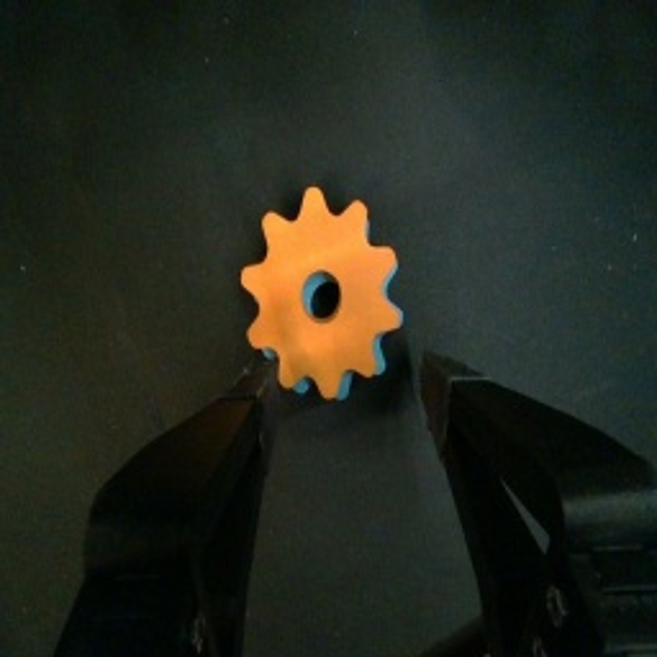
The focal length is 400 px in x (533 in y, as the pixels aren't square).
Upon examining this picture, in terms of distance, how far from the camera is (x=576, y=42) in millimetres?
149

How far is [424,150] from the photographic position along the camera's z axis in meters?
0.150

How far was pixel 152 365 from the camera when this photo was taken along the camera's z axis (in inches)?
6.00

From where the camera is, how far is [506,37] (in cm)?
14.8

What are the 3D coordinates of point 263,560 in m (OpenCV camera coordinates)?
(-0.027, 0.071, 0.163)

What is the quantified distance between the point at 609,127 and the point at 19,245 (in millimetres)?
223

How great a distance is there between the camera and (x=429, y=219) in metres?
0.153

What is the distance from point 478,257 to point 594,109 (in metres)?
0.061

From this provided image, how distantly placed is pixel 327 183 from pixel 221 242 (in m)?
0.042

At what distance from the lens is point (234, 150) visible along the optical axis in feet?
0.479

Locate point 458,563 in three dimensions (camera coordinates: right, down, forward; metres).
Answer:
(0.054, 0.075, 0.169)

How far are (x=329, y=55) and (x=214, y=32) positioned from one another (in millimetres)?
41

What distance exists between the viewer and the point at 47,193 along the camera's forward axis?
144 millimetres

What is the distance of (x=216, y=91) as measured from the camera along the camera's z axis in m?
0.144

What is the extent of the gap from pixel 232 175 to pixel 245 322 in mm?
41

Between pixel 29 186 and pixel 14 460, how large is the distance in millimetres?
78

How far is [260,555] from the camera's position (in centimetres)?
16.2

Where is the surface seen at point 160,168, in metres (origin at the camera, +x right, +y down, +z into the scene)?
(-0.062, -0.043, 0.145)
